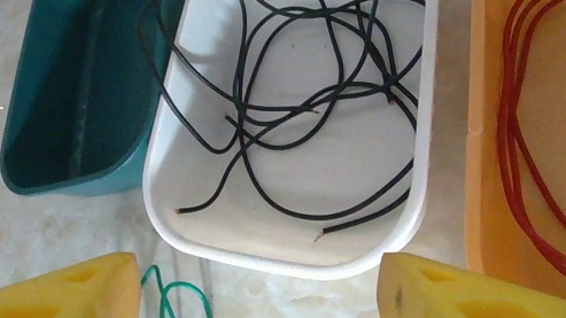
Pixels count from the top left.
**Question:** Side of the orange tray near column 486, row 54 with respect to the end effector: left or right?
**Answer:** Right.

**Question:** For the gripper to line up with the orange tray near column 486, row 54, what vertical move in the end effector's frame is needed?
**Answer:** 0.2 in up relative to the gripper axis.

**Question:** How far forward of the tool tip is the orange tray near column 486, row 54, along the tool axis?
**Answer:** About 4.7 in along the axis.

